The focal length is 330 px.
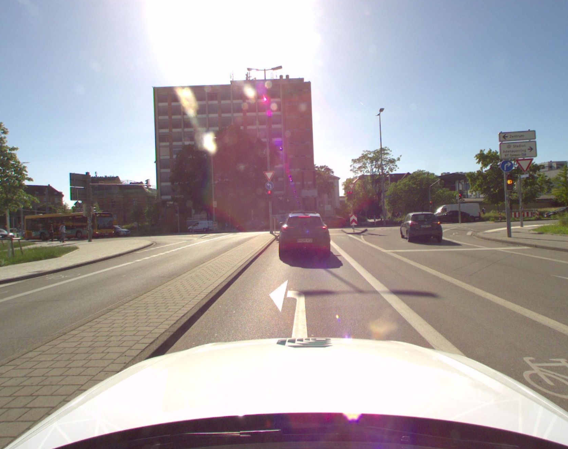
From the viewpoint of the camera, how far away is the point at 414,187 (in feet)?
169

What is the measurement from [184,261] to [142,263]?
5.04ft

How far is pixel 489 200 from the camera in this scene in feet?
175

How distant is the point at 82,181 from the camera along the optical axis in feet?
99.3

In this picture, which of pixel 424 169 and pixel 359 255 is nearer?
pixel 359 255

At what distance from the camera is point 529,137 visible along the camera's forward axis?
15.4 meters

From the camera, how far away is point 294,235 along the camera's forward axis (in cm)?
1095

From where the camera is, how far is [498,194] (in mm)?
52205

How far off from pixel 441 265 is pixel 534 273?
2.20 meters

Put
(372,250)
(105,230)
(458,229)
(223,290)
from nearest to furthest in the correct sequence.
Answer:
(223,290)
(372,250)
(458,229)
(105,230)

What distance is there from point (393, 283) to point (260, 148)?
61.3 m

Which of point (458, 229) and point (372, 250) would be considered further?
point (458, 229)

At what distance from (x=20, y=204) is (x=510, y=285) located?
18.8 m

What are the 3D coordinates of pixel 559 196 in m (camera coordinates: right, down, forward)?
(55.42, -5.58, 63.53)

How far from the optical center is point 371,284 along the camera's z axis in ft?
22.7

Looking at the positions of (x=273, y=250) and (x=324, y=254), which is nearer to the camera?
(x=324, y=254)

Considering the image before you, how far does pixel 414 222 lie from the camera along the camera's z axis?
16.0 meters

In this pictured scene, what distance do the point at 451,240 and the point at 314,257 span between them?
9207mm

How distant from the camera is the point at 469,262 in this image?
31.4 feet

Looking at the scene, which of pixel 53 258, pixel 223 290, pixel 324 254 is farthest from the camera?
pixel 53 258

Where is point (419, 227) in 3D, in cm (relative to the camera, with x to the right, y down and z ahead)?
(671, 13, 1597)

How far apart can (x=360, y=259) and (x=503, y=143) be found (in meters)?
10.8

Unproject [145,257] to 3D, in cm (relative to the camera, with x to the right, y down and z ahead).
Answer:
(-572, 133, 1406)
